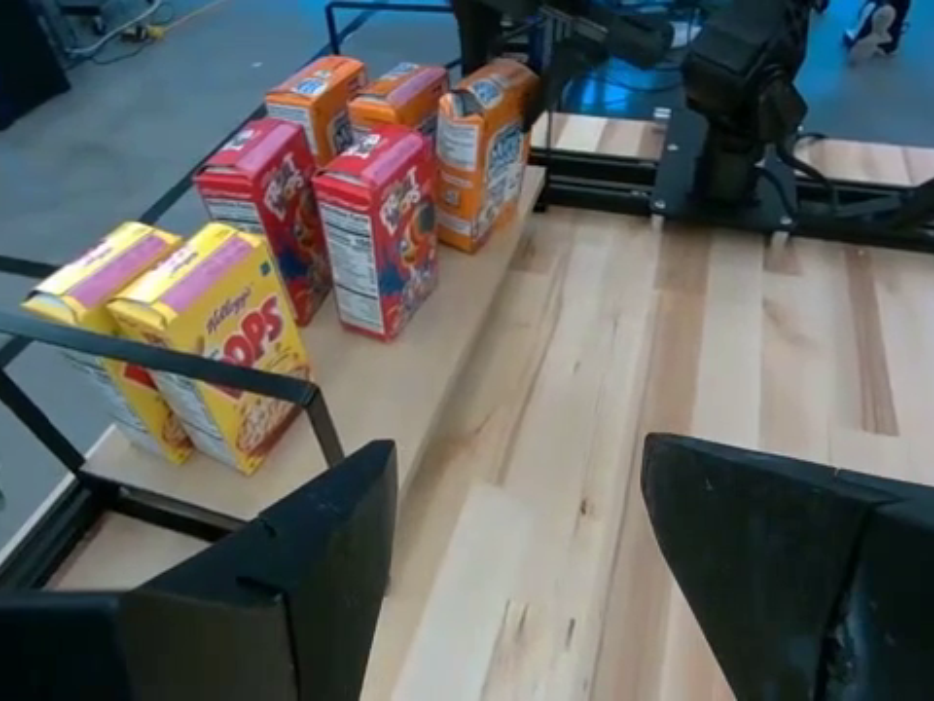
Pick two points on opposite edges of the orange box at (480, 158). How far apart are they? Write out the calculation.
True size ~ 13.5 cm
Edge pixels: (467, 250), (494, 61)
Size in the image = sqrt((494 - 467)**2 + (250 - 61)**2) = 191 px
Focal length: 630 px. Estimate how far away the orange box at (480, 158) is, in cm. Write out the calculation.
Depth = focal length * true size / size in the image = 630 * 13.5 / 191 = 44.5 cm
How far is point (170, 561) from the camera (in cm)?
38.8
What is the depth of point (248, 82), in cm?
292.8
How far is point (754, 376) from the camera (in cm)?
47.0
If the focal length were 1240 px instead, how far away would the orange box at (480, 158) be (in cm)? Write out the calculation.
Depth = focal length * true size / size in the image = 1240 * 13.5 / 191 = 87.6 cm
